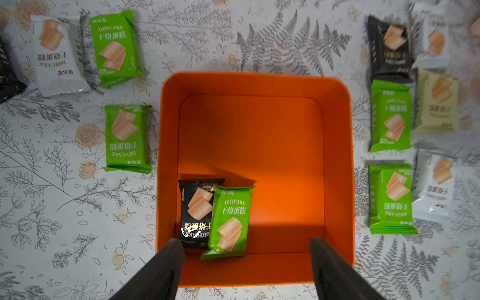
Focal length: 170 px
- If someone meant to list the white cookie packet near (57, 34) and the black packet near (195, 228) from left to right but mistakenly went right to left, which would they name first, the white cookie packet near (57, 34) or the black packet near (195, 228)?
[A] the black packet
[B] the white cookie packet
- A
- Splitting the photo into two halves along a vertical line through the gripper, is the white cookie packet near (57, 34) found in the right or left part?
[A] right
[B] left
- B
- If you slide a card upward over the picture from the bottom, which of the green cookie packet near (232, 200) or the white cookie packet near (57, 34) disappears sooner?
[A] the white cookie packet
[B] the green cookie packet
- B
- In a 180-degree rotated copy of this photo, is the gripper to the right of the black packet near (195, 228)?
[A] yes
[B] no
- B
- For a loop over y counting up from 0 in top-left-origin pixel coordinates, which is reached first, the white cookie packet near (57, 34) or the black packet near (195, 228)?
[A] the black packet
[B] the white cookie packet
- B
